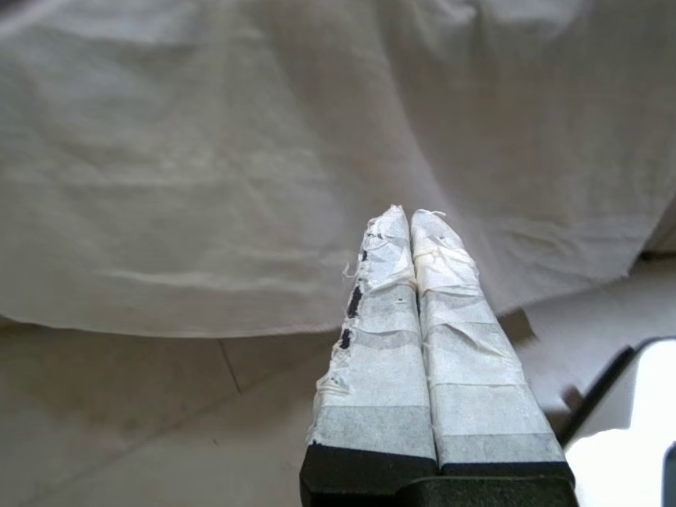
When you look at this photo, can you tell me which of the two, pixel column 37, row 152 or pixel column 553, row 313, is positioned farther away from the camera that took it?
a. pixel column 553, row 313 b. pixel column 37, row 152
a. pixel column 553, row 313
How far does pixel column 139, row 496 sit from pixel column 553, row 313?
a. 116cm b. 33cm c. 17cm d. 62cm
d. 62cm
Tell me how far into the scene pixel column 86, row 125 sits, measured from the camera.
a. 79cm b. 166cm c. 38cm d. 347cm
c. 38cm
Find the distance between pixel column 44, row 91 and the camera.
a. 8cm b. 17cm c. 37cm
c. 37cm
